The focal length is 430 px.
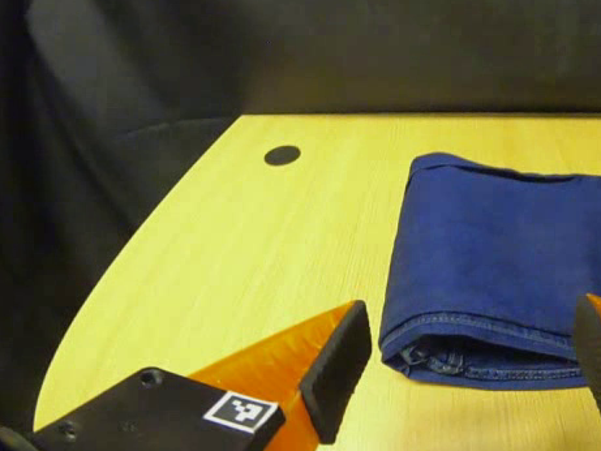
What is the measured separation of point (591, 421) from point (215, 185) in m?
0.505

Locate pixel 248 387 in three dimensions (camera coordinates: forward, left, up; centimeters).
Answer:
(10.3, 1.8, -4.8)

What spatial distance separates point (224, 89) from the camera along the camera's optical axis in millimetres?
634

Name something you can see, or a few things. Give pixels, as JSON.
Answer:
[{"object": "jeans", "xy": [537, 266]}]

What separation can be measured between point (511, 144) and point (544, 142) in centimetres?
4.4

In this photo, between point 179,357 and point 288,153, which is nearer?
point 179,357

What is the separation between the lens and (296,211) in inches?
18.97

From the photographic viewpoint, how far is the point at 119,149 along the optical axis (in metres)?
0.776

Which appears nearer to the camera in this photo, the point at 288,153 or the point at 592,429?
the point at 592,429

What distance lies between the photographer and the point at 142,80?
674 mm

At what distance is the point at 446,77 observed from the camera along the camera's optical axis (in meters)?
0.491

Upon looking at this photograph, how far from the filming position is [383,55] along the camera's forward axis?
497 millimetres

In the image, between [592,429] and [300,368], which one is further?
[592,429]

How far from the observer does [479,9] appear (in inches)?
15.58

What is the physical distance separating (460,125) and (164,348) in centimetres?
48.7

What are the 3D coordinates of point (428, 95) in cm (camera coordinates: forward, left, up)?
(52.4, -17.0, 20.2)

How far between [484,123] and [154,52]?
550mm

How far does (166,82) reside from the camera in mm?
662
